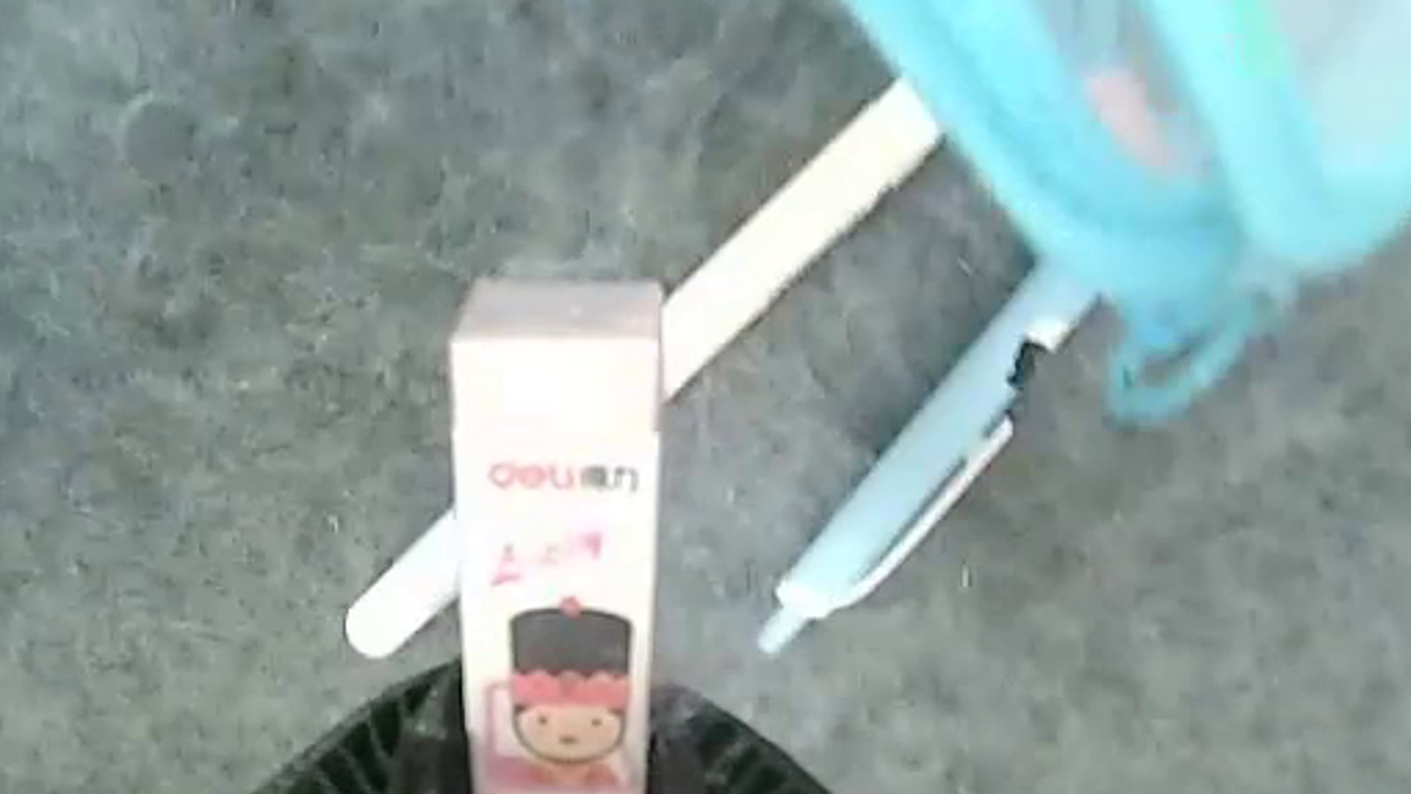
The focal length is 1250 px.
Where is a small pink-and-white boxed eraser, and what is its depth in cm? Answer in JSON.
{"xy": [554, 361], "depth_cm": 10.0}
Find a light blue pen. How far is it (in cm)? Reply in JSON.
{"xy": [961, 430], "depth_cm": 22.9}
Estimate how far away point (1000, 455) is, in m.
0.235
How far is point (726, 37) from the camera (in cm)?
20.8
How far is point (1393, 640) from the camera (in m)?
0.251
